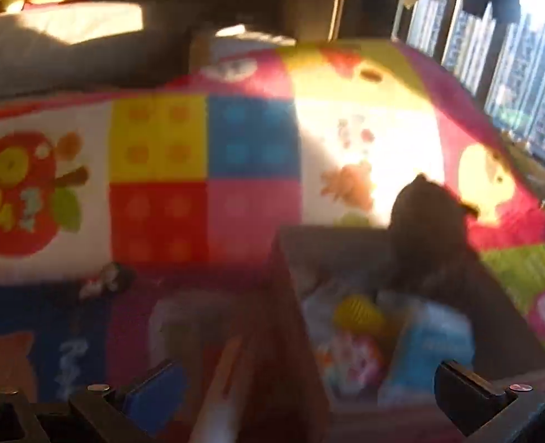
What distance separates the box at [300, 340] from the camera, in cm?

27.1 centimeters

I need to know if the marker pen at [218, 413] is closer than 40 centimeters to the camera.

yep

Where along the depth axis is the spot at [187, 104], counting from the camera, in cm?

40.6 centimeters

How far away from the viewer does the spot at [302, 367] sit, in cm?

27.0 centimeters

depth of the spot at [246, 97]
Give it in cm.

42.9 centimeters

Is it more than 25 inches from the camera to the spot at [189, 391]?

nope

